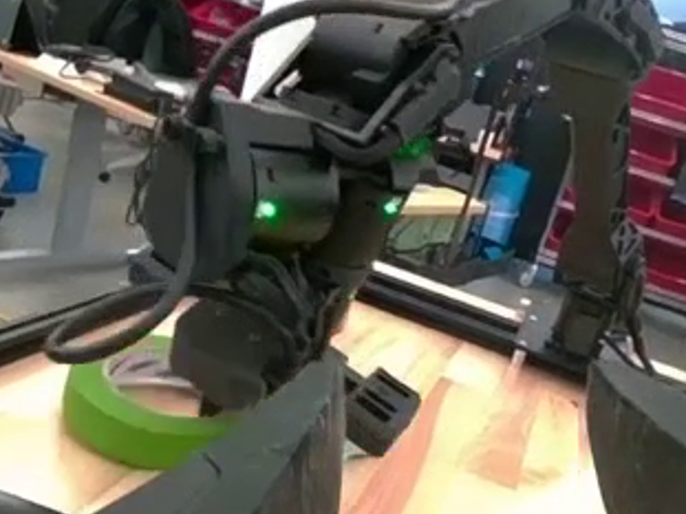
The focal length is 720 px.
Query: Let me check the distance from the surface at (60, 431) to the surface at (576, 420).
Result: Approx. 0.434 meters
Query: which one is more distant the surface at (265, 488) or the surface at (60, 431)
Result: The surface at (60, 431)
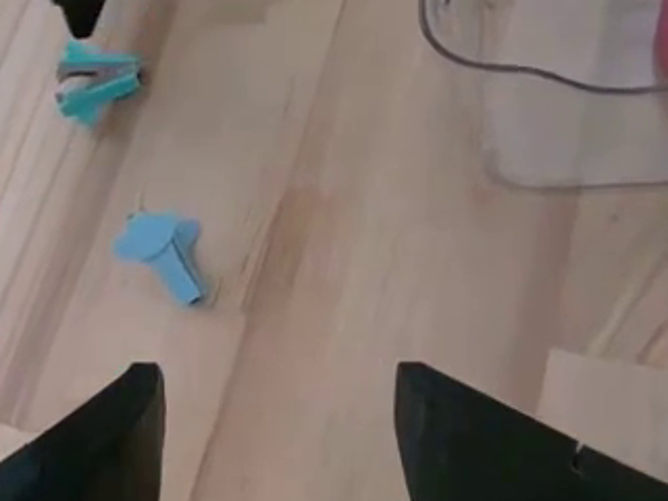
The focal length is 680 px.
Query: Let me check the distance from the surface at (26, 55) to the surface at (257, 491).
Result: Approx. 0.355 meters
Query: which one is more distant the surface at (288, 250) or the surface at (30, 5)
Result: The surface at (30, 5)
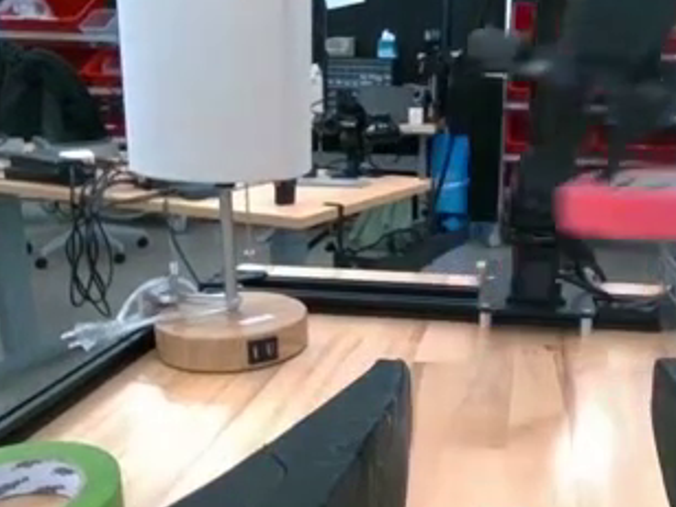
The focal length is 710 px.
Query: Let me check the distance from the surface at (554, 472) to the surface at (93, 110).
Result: Approx. 3.955 meters
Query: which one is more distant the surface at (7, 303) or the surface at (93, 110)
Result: The surface at (93, 110)
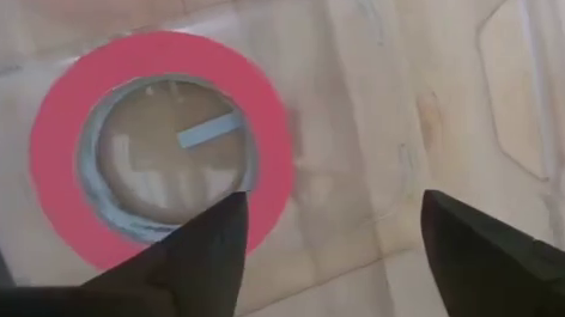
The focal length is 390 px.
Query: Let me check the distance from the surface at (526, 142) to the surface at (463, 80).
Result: Approx. 0.067 meters
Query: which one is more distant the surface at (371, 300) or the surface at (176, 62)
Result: The surface at (371, 300)
